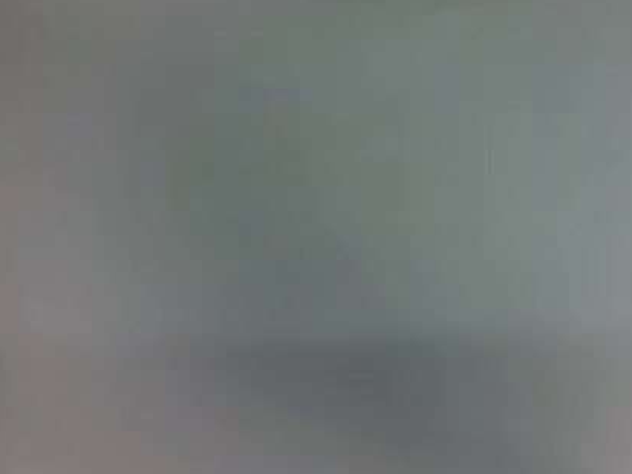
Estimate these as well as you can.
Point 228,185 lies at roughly 9.3 in from the camera.
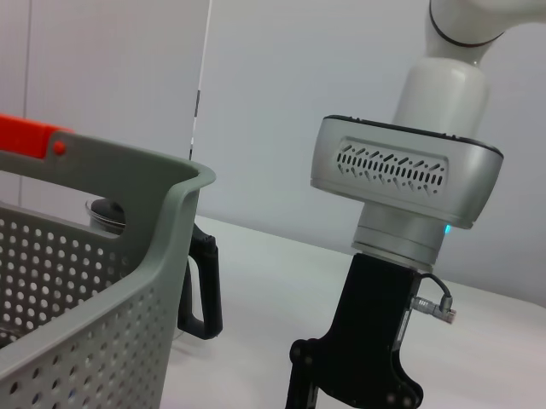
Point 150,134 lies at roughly 28.6 in from the camera.
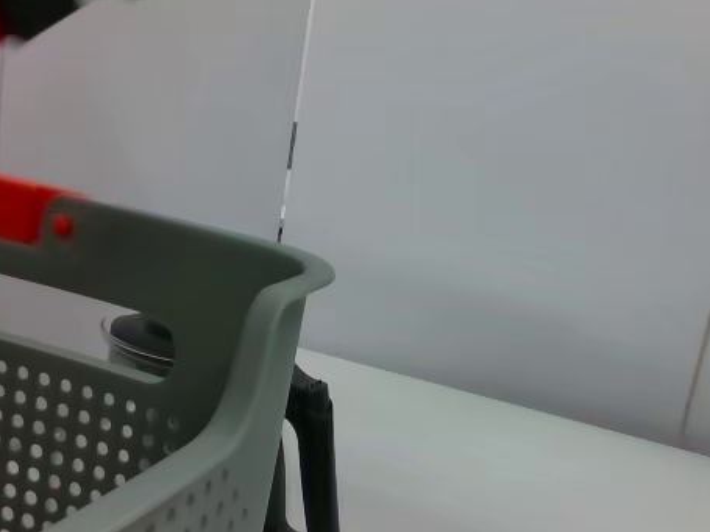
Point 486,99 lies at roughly 32.1 in from the camera.
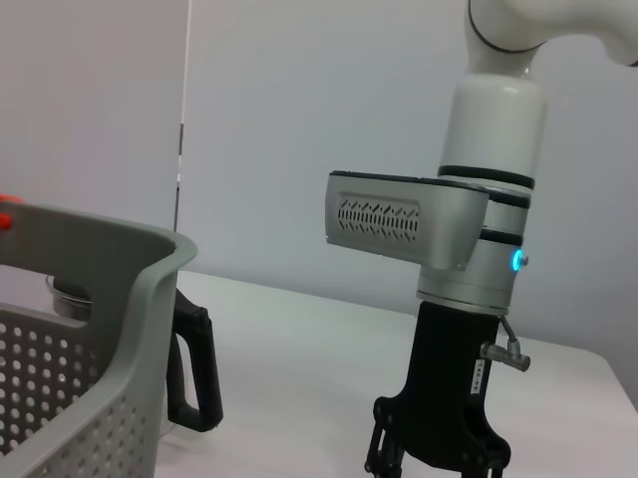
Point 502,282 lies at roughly 13.8 in from the camera.
